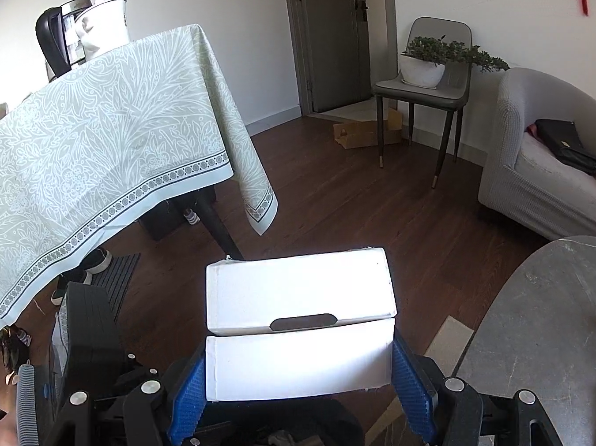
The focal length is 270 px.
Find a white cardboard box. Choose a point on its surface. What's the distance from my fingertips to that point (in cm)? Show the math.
Where the fingertips would meet: pixel (304, 334), depth ≈ 12.9 cm
White cardboard box: pixel (347, 285), depth ≈ 10.4 cm
Ahead = object depth - fingertip depth = 10.4 - 12.9 = -2.5 cm
Right of the fingertips ≈ 1.7 cm
Down from the fingertips ≈ -2.6 cm
Total distance = sqrt(ahead^2 + right^2 + down^2) = sqrt((-2.5)^2 + 1.7^2 + (-2.6)^2) = 4.0 cm
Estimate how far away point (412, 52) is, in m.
0.819
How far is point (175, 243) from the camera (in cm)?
104.7
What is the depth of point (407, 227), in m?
0.955
